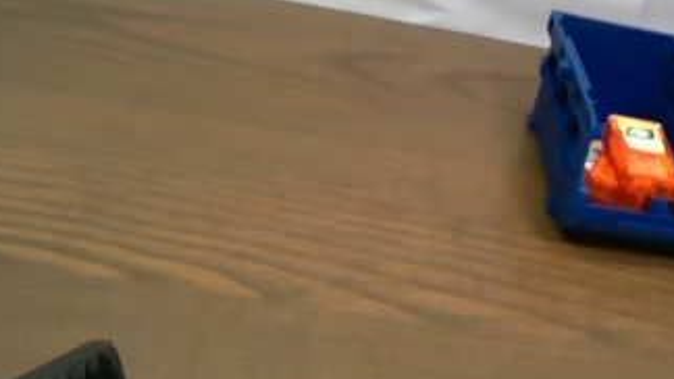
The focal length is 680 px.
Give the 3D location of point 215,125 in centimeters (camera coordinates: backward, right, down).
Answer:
(-44.1, -7.5, -4.1)

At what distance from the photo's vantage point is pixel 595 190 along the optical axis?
0.384m

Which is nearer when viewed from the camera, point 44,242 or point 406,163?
point 44,242

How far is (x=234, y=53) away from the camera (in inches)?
20.57

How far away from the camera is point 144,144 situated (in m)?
0.416

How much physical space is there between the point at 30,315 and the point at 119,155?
120 millimetres

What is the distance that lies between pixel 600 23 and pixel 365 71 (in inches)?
7.13

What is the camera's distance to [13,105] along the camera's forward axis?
0.432 meters

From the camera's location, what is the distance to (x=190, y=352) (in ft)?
0.986

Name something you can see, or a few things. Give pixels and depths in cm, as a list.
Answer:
- orange candy (639, 159): 38.2 cm
- tray (658, 225): 36.1 cm

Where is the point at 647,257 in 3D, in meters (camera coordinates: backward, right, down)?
(-0.380, 0.184, 0.041)

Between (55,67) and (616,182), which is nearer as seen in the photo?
(616,182)

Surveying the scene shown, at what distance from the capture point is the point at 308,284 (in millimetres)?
338

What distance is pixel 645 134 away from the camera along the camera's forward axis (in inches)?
15.73

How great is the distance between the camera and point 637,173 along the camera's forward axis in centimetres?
37.3

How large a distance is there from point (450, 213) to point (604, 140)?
0.114 meters

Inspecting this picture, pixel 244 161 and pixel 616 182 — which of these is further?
pixel 244 161

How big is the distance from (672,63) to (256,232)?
316mm
